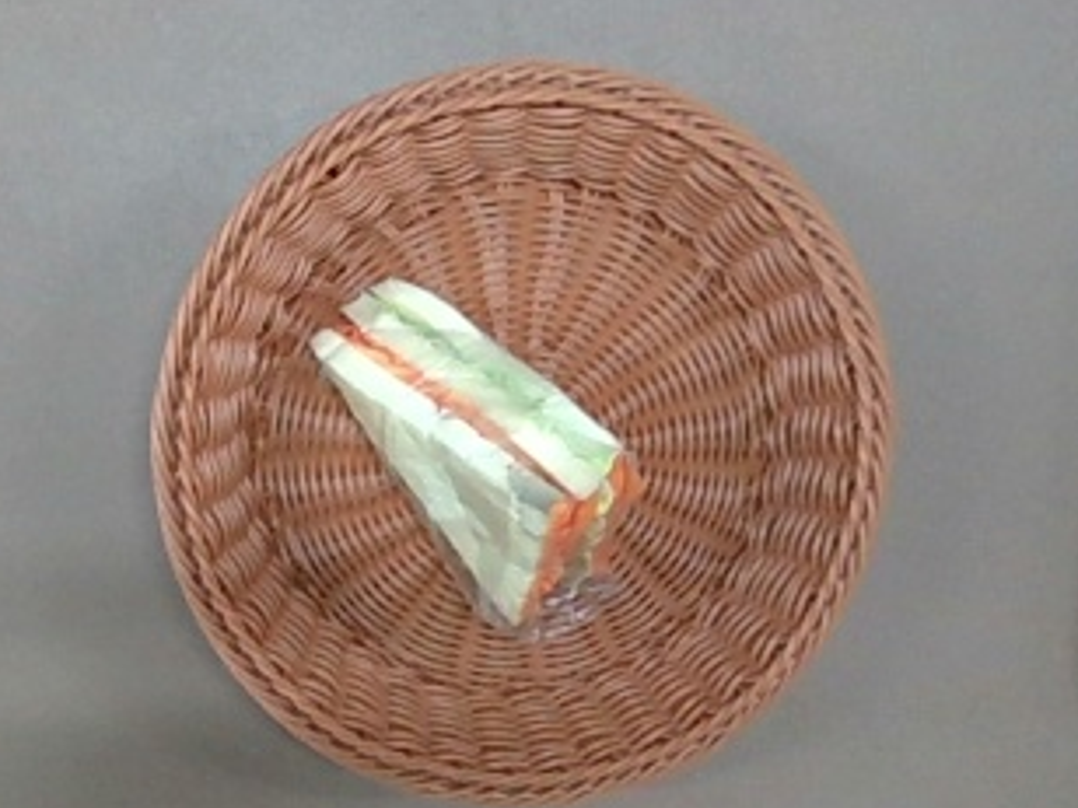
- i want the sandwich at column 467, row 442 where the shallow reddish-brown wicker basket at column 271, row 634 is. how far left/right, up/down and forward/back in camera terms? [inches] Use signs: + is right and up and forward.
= (-3.0, -2.9, 3.1)
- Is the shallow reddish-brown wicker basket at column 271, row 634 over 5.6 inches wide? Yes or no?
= yes
